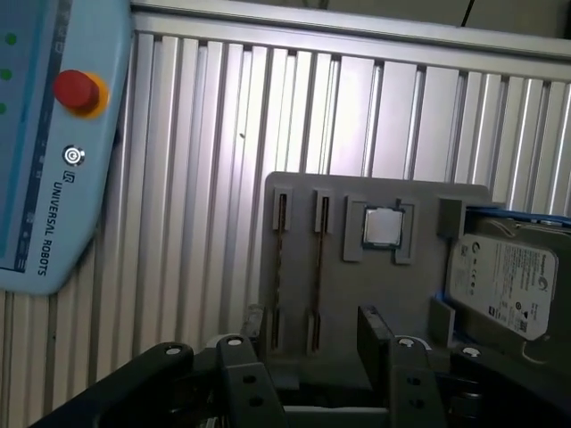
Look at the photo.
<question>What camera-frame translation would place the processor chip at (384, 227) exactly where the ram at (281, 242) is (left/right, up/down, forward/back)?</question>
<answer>Left 9.0 centimetres, then down 1.3 centimetres, then forward 0.7 centimetres.</answer>
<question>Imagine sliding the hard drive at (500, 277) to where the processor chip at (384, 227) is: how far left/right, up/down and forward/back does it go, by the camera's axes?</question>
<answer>Left 6.7 centimetres, then up 3.4 centimetres, then forward 5.9 centimetres.</answer>
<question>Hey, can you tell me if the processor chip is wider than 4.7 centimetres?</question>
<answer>No.</answer>
